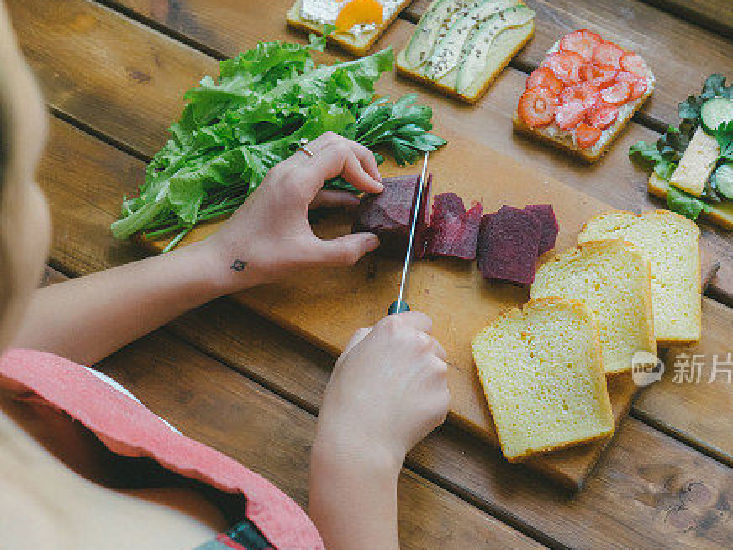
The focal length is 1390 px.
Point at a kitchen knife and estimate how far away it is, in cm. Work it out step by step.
Location: (411, 244)
Opposite edges: (397, 312), (427, 153)
Size in pixels = sqrt((427 - 397)**2 + (312 - 153)**2) = 162 px
Real size ~ 11.0 cm
Depth = focal length * real size / size in pixels = 1390 * 11.0 / 162 = 94.4 cm
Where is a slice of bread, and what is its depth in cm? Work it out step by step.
Location: (543, 377)
Opposite edges: (532, 301), (555, 446)
Size in pixels = sqrt((555 - 532)**2 + (446 - 301)**2) = 147 px
Real size ~ 9.7 cm
Depth = focal length * real size / size in pixels = 1390 * 9.7 / 147 = 91.7 cm
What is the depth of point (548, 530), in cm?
90.2
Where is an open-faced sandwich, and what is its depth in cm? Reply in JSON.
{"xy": [727, 153], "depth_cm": 100.0}
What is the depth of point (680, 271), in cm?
96.6
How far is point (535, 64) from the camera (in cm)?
107.0
